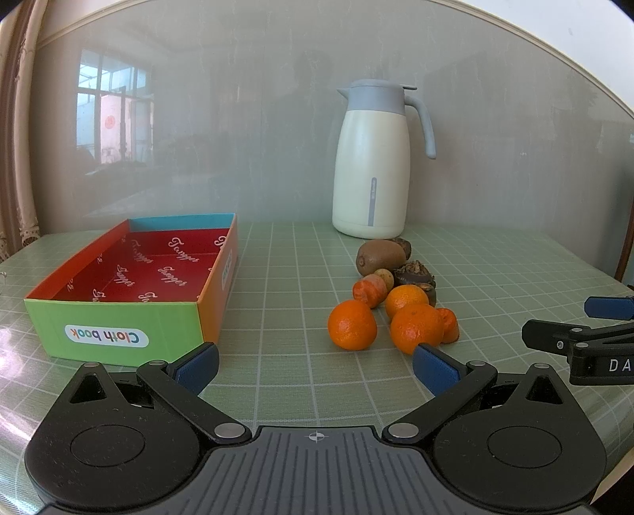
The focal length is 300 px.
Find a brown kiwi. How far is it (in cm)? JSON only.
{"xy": [375, 254], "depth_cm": 32.1}
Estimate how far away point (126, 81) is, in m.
0.42
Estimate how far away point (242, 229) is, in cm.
50.8
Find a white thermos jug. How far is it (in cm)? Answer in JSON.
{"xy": [373, 151], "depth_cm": 42.2}
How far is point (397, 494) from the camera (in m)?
0.04
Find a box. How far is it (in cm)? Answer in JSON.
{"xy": [144, 294], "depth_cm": 28.3}
